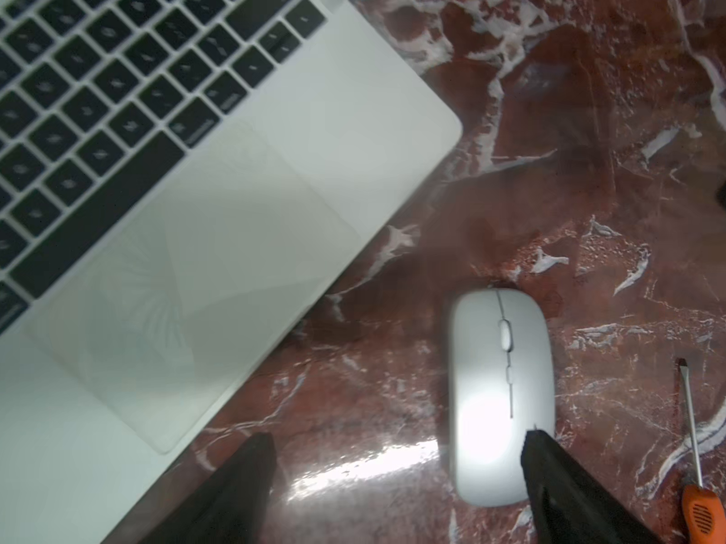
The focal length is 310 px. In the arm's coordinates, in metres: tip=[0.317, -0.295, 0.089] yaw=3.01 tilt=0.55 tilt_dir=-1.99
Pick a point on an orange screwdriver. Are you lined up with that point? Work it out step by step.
Orange screwdriver: pixel (701, 503)
Spot straight below the gripper: (374, 375)
Offset right in the image ≈ 0.196 m
Offset up in the image ≈ -0.078 m
Image right, in the arm's axes = (cos(yaw), sin(yaw)) = (cos(3.01), sin(3.01)) = (-0.991, 0.131)
Image up, in the arm's axes = (-sin(yaw), cos(yaw)) = (-0.131, -0.991)
Move = offset right * image right + offset up * image up = 0.196 * (-0.991, 0.131) + (-0.078) * (-0.131, -0.991) = (-0.184, 0.103) m
Goal = tip + move = (0.317, -0.295) + (-0.184, 0.103) = (0.133, -0.192) m
Length of the move = sqrt((-0.184)^2 + 0.103^2) = 0.211 m
Lined up (within 0.02 m)? 0.211 >= 0.02, so no
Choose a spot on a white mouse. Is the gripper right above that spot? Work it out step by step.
White mouse: pixel (502, 376)
Spot straight below the gripper: (374, 375)
Offset right in the image ≈ 0.063 m
Offset up in the image ≈ 0.002 m
Image right, in the arm's axes = (cos(yaw), sin(yaw)) = (cos(3.01), sin(3.01)) = (-0.991, 0.131)
Image up, in the arm's axes = (-sin(yaw), cos(yaw)) = (-0.131, -0.991)
Move = offset right * image right + offset up * image up = 0.063 * (-0.991, 0.131) + 0.002 * (-0.131, -0.991) = (-0.063, 0.006) m
Goal = tip + move = (0.317, -0.295) + (-0.063, 0.006) = (0.254, -0.289) m
Length of the move = sqrt((-0.063)^2 + 0.006^2) = 0.063 m
Lined up (within 0.02 m)? 0.063 >= 0.02, so no
